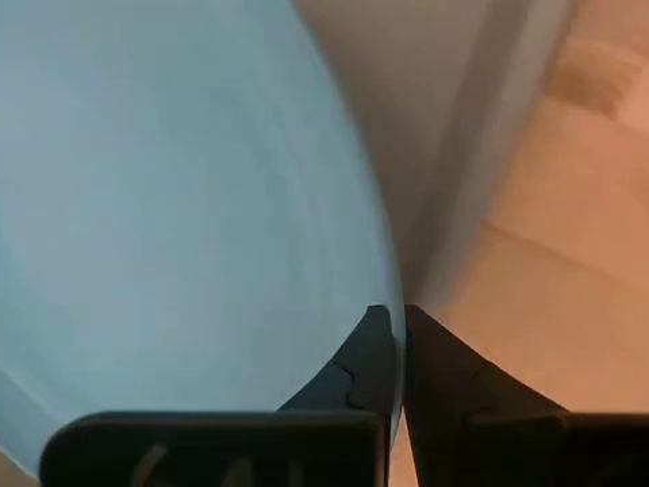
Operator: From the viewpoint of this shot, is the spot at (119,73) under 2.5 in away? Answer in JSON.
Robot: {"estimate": false}
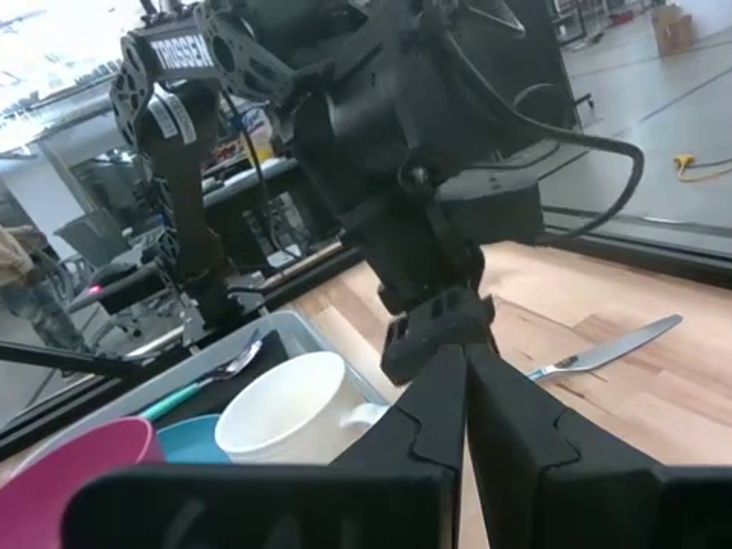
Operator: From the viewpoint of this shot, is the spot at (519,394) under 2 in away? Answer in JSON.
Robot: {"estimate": false}
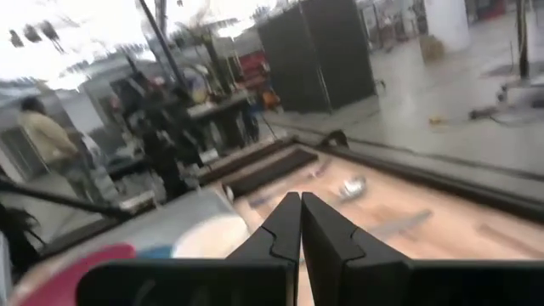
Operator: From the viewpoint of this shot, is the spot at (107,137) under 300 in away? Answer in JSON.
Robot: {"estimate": true}
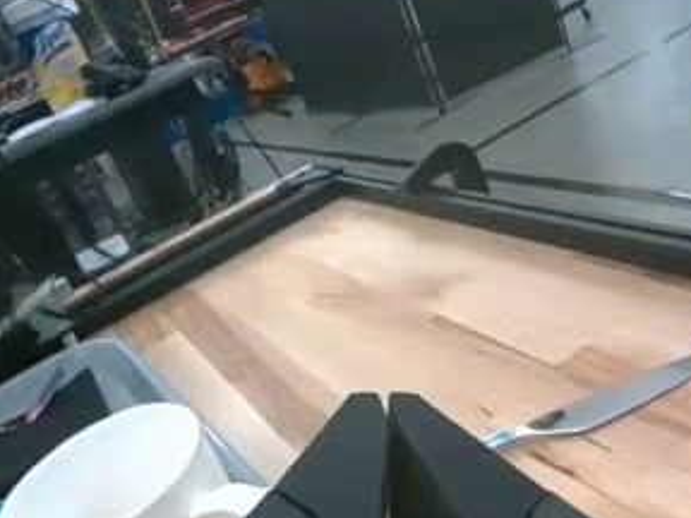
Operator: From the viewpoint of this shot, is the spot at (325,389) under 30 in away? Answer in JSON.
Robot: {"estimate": true}
